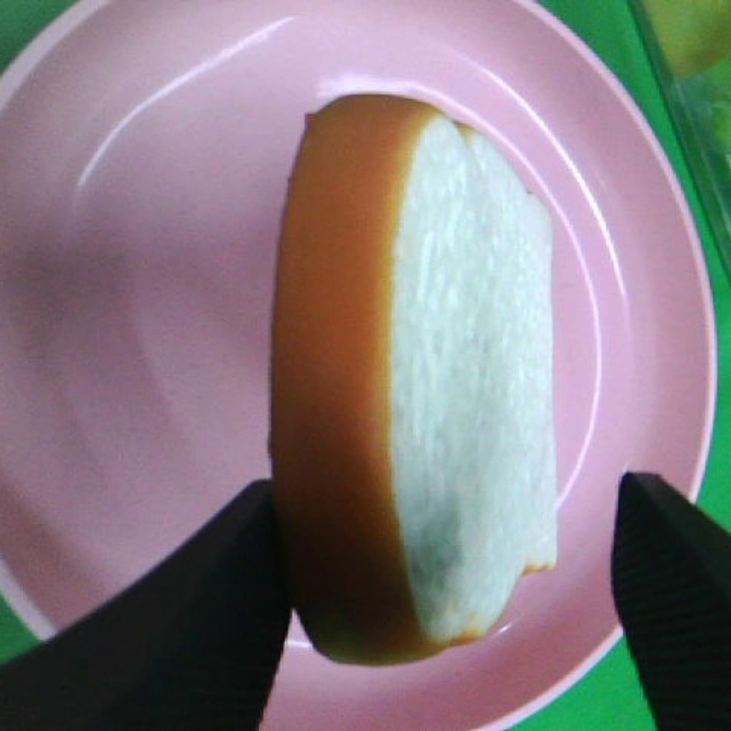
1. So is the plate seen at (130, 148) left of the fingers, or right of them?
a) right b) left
b
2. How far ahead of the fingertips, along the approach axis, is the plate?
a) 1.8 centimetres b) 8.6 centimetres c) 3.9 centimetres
b
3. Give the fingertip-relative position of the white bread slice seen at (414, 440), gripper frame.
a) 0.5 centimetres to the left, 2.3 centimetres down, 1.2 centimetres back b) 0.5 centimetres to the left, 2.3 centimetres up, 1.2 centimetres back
b
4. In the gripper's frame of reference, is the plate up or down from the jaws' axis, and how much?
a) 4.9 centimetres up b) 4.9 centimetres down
a
